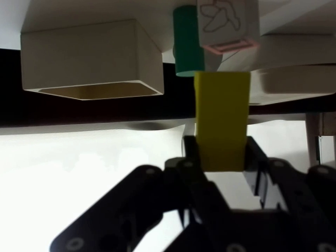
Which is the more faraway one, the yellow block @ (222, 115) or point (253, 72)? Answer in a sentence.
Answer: Point (253, 72) sits farther back.
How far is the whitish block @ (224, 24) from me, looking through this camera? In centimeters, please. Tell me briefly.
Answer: Approximately 14.7 cm.
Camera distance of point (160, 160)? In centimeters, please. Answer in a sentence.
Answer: I'd estimate 130.8 cm.
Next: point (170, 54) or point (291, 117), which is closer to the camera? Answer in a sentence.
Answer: Point (170, 54) is nearer.
